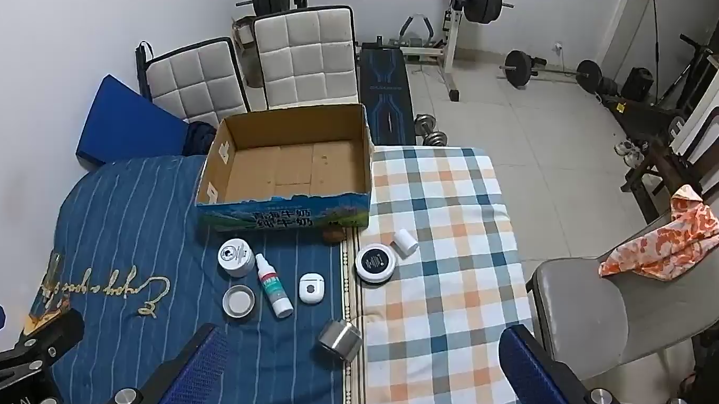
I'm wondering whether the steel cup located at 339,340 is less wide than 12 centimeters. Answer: yes
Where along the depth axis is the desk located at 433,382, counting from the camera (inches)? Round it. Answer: 19 inches from the camera.
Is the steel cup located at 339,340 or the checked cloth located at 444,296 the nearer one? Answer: The nearer one is the steel cup.
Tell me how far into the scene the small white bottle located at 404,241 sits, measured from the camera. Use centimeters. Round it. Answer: The depth is 59 centimeters.
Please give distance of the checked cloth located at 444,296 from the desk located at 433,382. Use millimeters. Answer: 155 millimeters or so.
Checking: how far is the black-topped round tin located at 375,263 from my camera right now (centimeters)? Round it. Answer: Looks like 58 centimeters.
